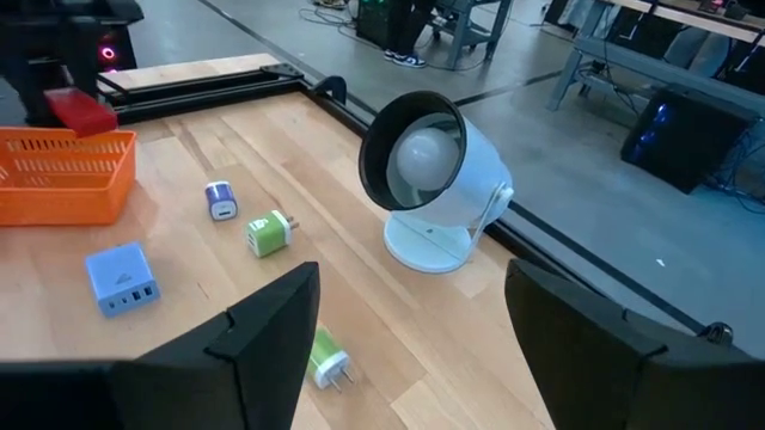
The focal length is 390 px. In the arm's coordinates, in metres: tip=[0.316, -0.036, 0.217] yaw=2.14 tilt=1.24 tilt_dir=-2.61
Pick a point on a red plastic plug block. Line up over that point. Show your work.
Red plastic plug block: at (86, 117)
Going straight down, the gripper lands: below the image
Error right in the image ≈ -0.268 m
Error up in the image ≈ 0.251 m
Image right, in the arm's axes = (cos(yaw), sin(yaw)) = (cos(2.14), sin(2.14)) = (-0.539, 0.842)
Image up, in the arm's axes = (-sin(yaw), cos(yaw)) = (-0.842, -0.539)
Move = error right × image right + error up × image up = -0.268 × (-0.539, 0.842) + 0.251 × (-0.842, -0.539) = (-0.067, -0.361) m
New position = tip + move = (0.316, -0.036) + (-0.067, -0.361) = (0.249, -0.397) m
Distance to move = √((-0.067)² + (-0.361)²) = 0.367 m
Already lined up (within 0.02 m)? 0.367 ≥ 0.02, so no
